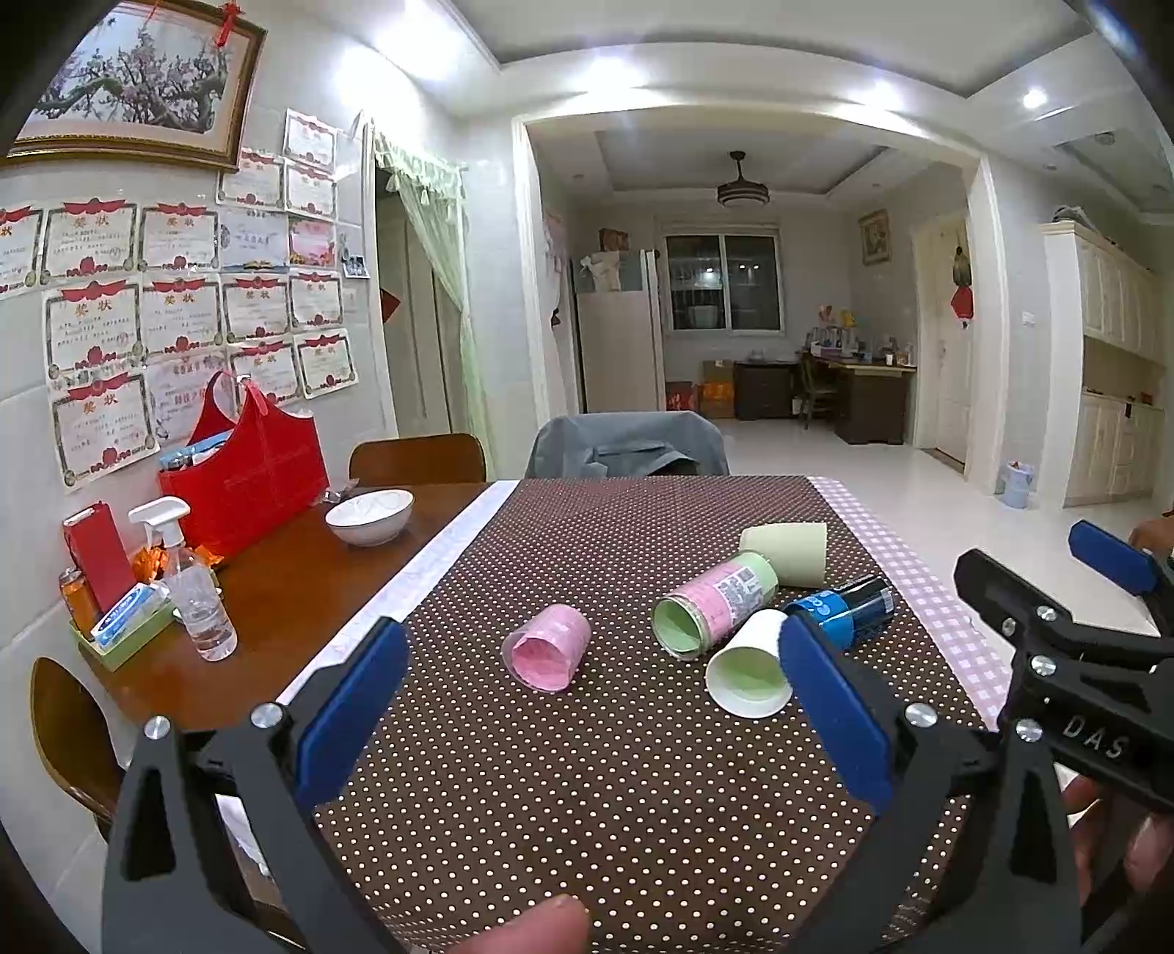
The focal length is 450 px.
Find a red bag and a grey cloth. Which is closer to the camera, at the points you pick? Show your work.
Red bag: pixel (266, 472), depth ≈ 80.3 cm
Grey cloth: pixel (629, 442), depth ≈ 116.1 cm
Compare the depths: 80.3 < 116.1
Closer: red bag
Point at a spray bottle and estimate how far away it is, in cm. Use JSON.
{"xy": [213, 627], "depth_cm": 40.2}
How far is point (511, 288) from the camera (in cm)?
232.5
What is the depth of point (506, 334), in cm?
241.0
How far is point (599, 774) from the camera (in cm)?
29.1
